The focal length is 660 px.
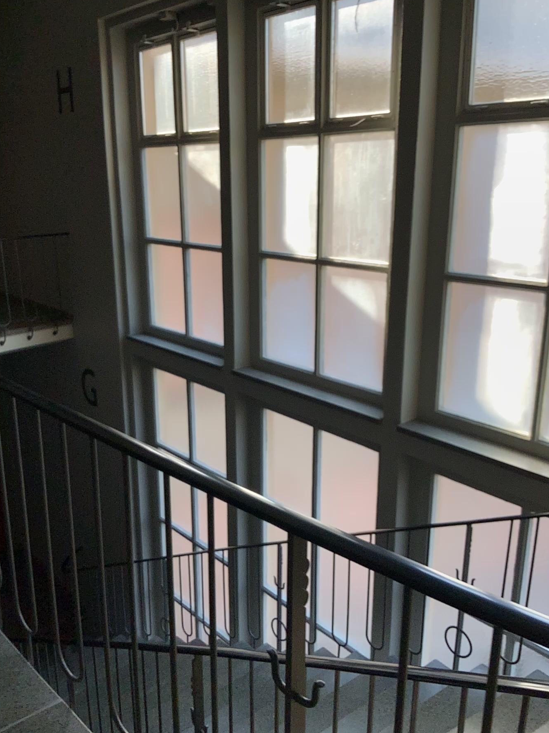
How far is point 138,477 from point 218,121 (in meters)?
4.04

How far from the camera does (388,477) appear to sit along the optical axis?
4.23 meters

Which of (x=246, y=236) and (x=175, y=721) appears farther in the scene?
(x=246, y=236)

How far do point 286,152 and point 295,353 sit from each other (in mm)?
1458

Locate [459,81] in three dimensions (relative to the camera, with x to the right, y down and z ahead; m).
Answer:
(0.98, -1.51, 3.54)

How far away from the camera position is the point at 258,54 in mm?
4640

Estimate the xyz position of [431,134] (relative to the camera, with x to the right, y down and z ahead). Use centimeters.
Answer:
(86, -127, 363)

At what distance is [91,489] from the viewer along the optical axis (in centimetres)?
160

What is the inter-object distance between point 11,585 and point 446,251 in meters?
2.82

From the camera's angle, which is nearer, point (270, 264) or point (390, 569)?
point (390, 569)

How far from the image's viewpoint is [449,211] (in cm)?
372

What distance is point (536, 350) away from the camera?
348 cm

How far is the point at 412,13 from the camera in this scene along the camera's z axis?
3504 mm

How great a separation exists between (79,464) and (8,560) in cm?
68

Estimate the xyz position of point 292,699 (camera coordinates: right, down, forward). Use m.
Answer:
(0.03, 0.60, 1.20)

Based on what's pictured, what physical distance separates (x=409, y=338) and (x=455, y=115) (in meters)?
1.24

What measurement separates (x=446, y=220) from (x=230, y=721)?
274 cm

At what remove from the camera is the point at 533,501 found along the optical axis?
3.54m

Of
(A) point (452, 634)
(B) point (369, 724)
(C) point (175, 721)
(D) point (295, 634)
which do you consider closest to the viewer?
(D) point (295, 634)

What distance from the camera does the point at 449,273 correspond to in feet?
12.5

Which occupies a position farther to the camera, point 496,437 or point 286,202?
point 286,202

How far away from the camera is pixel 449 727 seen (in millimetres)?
3056

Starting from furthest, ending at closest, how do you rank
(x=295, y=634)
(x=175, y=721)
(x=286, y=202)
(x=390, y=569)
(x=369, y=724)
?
(x=286, y=202) → (x=369, y=724) → (x=175, y=721) → (x=295, y=634) → (x=390, y=569)
